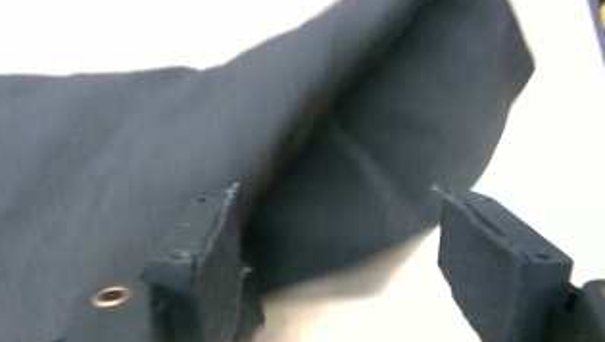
1. Range to point (x=16, y=73)? In inches, please. No need to be exact.
About 9 in
2. What's the depth to point (x=473, y=181)? In inches, please. No need to be exact.
About 7 in
3. What is the distance between the camera and point (x=29, y=283)? In inches, please. No need to be exact.
About 7 in
4. Point (x=473, y=181) and point (x=72, y=50): distance? In inches, please. No need to be exact.
About 9 in
5. Of point (x=133, y=25) and point (x=427, y=300), which lies nearer to the camera?
Point (x=427, y=300)
6. Point (x=16, y=73) to point (x=427, y=300), how far? In inches, please. No need to be exact.
About 10 in
7. Estimate the distance between the camera and point (x=39, y=0). In inches, please. No need to be exact.
About 11 in
